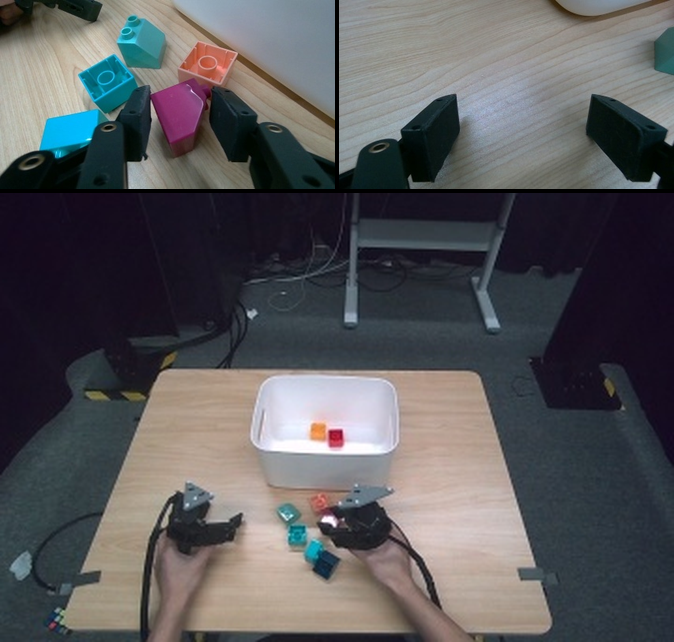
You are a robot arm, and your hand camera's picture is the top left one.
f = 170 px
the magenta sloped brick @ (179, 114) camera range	9 centimetres
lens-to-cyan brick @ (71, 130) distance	9 centimetres
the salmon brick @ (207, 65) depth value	13 centimetres
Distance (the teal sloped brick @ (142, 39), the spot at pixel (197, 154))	10 centimetres
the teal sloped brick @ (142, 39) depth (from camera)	14 centimetres
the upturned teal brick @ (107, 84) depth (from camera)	12 centimetres
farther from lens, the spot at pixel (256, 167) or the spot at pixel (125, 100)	The spot at pixel (125, 100)
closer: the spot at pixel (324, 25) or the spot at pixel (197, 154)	The spot at pixel (324, 25)
